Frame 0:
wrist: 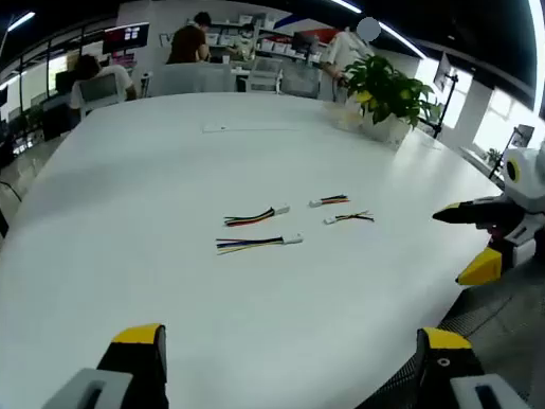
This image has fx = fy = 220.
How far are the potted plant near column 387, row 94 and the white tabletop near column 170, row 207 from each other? 74.9 cm
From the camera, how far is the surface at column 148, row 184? 32.0 cm
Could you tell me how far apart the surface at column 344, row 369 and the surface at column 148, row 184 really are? 35.8 cm
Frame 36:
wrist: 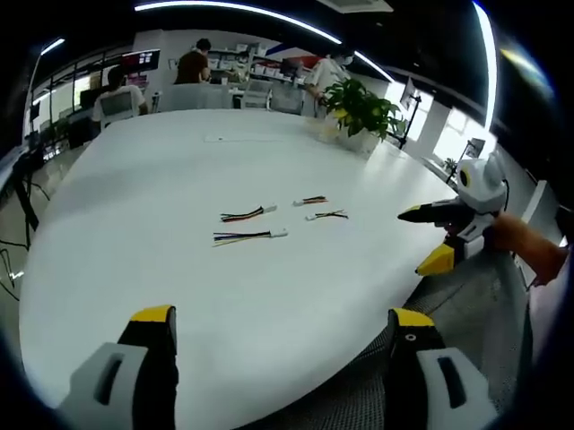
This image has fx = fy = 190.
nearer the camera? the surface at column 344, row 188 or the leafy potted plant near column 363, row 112 the surface at column 344, row 188
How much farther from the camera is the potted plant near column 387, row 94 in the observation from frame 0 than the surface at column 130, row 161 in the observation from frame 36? 30.8 cm
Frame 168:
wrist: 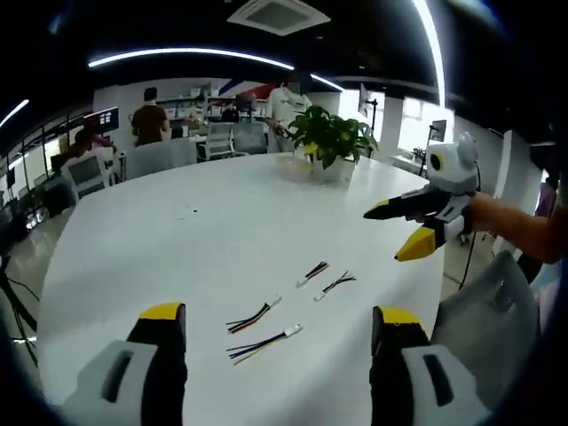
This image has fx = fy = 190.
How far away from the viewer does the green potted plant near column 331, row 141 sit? 68.1 cm
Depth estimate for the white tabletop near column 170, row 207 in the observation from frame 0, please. 28.6 cm
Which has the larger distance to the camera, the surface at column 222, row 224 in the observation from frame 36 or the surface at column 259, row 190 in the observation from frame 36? the surface at column 259, row 190 in the observation from frame 36
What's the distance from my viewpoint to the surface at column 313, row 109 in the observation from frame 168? 72.9 cm
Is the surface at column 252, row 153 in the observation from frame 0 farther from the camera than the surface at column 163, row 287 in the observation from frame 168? yes
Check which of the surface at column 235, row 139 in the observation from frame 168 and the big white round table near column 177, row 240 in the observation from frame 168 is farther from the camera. the surface at column 235, row 139 in the observation from frame 168
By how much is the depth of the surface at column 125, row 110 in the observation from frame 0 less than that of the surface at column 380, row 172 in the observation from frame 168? 48.6 cm
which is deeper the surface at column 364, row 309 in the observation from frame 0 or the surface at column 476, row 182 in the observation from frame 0 the surface at column 476, row 182 in the observation from frame 0
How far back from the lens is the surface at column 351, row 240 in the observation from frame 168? 41.8 cm
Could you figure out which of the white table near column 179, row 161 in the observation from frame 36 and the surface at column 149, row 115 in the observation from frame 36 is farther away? the surface at column 149, row 115 in the observation from frame 36
